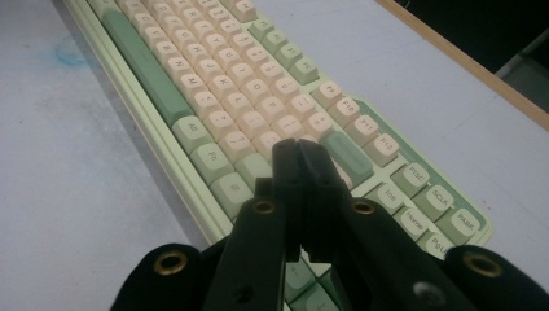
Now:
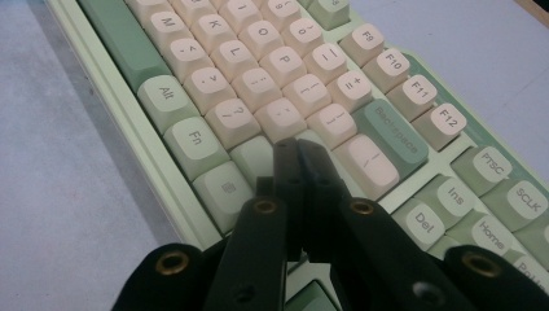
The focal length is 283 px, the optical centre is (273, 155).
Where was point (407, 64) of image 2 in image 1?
[357, 107]
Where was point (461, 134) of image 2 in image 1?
[398, 155]
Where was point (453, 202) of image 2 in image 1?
[389, 199]
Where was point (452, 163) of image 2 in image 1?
[391, 175]
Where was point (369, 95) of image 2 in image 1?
[331, 128]
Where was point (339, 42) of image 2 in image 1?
[311, 93]
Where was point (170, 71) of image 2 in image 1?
[193, 114]
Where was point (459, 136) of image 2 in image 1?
[396, 157]
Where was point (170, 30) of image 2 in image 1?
[193, 86]
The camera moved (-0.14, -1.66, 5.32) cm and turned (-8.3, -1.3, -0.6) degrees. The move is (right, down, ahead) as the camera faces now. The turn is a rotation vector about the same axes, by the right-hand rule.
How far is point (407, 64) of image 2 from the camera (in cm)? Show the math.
In image 1: (357, 107)
Lens distortion: small
Corrected for the turn = (357, 107) rotated by (8.3, 1.3, 0.6) degrees = (368, 64)
Disparity in x = 368 - 407 = -39 px
Pixels from centre = 368 - 273 = 95 px
Depth = (focal length * move right - pixels from centre * move ahead) / disparity = (283 * (-0.14) - 95 * 5.32) / (-39) = (-39.62 - 505.4) / (-39) = -545.02 / (-39) = 14.0 cm
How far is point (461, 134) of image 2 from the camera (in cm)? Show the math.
In image 1: (398, 155)
Lens distortion: small
Corrected for the turn = (398, 155) rotated by (8.3, 1.3, 0.6) degrees = (407, 115)
Disparity in x = 407 - 461 = -54 px
Pixels from centre = 407 - 273 = 134 px
Depth = (focal length * move right - pixels from centre * move ahead) / disparity = (283 * (-0.14) - 134 * 5.32) / (-54) = (-39.62 - 712.88) / (-54) = -752.5 / (-54) = 13.9 cm
